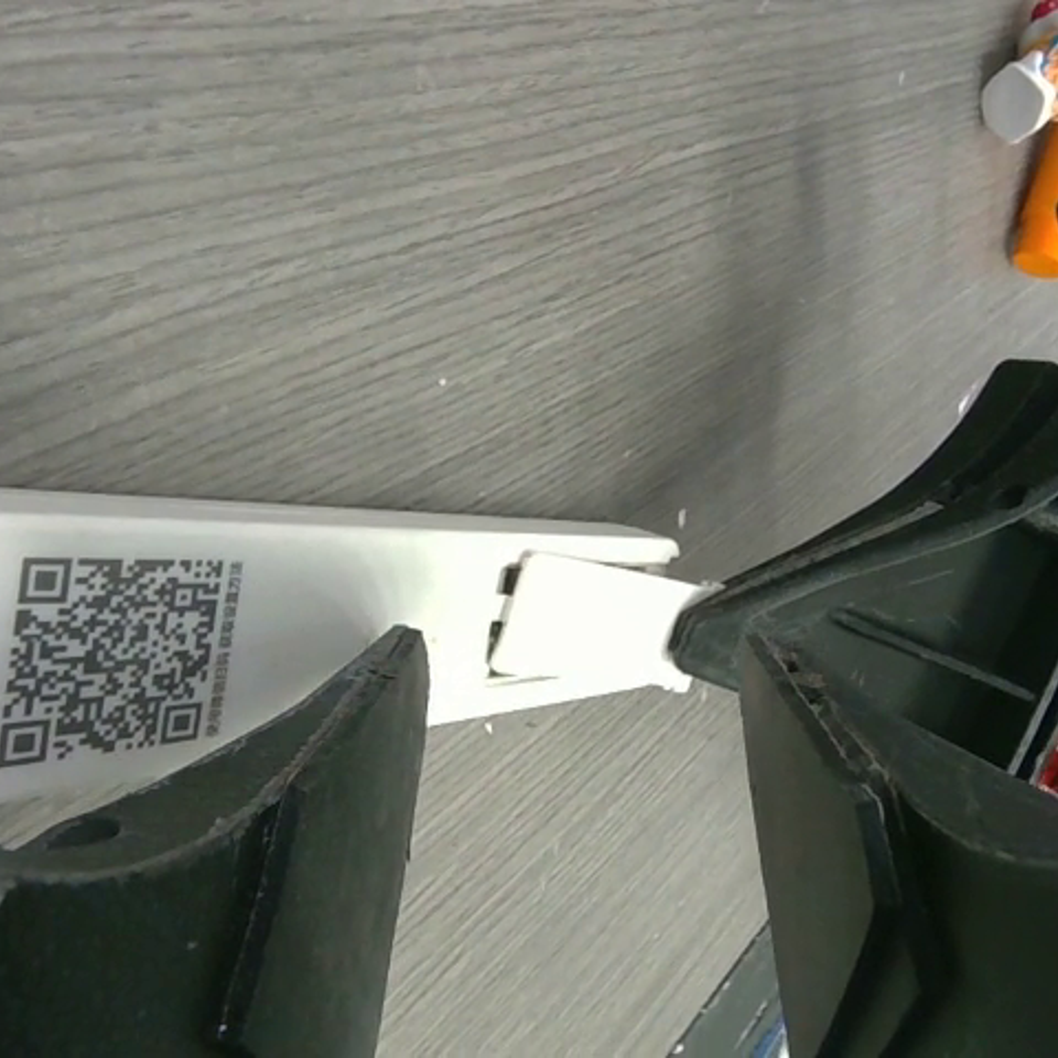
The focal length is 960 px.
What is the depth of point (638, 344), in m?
0.227
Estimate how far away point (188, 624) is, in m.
0.127
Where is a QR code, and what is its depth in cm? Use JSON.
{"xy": [120, 618], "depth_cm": 12.0}
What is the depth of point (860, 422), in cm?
34.4
